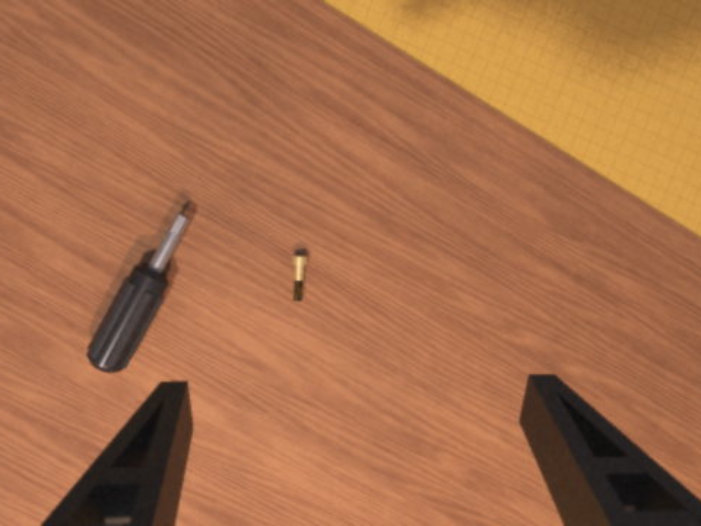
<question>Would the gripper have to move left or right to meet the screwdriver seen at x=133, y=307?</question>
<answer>left</answer>
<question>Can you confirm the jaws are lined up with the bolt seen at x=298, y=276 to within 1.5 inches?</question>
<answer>No.</answer>
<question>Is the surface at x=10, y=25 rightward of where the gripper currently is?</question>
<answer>No.</answer>
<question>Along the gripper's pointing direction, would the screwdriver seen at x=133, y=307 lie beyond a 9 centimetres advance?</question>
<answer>Yes.</answer>
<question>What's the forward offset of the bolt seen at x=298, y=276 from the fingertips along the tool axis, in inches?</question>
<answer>7.7</answer>
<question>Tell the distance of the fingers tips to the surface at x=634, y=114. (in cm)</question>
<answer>30.1</answer>
